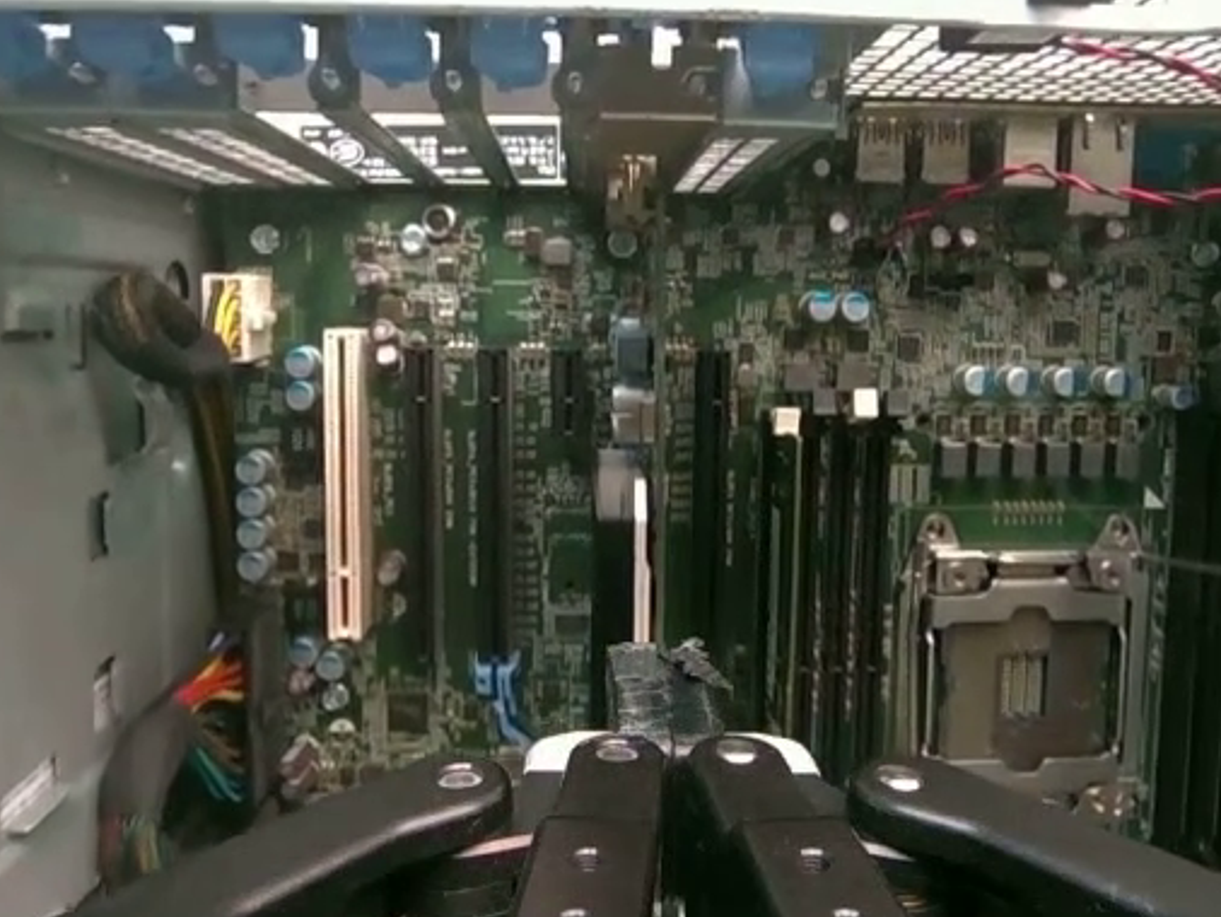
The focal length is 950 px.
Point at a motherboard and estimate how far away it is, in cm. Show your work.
Position in the image: (802, 430)
Edge pixels: (238, 436), (1175, 484)
Size in pixels = sqrt((1175 - 238)^2 + (484 - 436)^2) = 938 px
Physical size: about 27.5 cm
Distance from the camera = focal length * physical size / size in pixels = 950 * 27.5 / 938 = 27.9 cm
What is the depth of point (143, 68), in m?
0.149
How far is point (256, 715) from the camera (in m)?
0.254
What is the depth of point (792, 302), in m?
0.273
